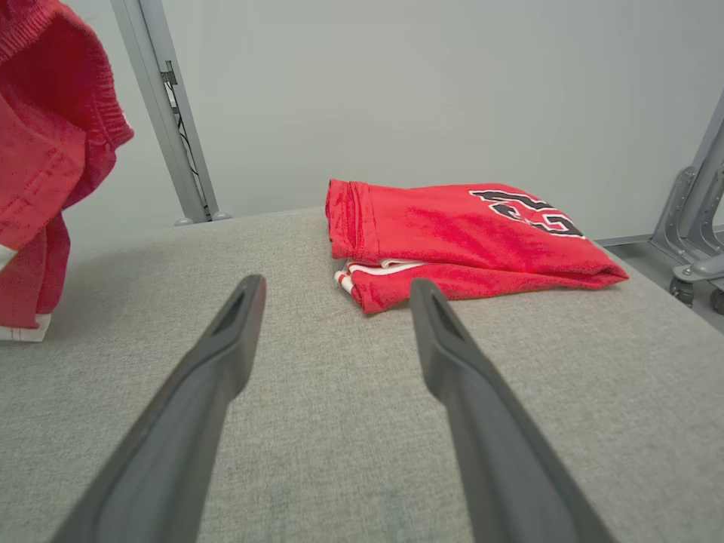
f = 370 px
1. How far is the spot at pixel (469, 400) from me, looking through this camera?
Approximately 7.4 cm
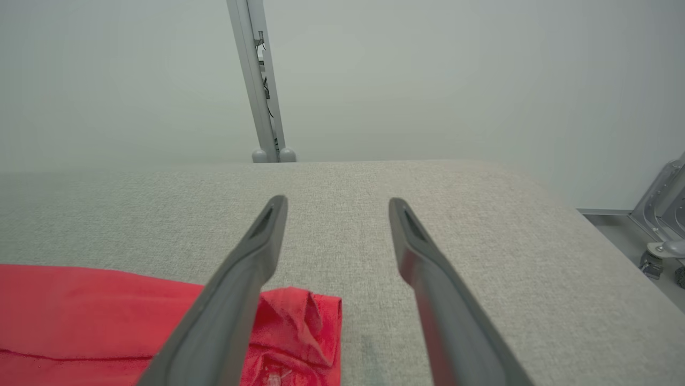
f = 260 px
2. How far is the spot at pixel (371, 206) from me, looking through this camera?
Approximately 27.2 cm
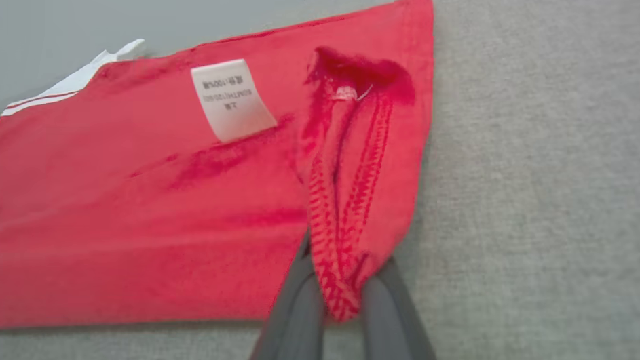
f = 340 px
3. How far is the spot at pixel (425, 215) from me, looking through this camera?
Approximately 12.3 cm
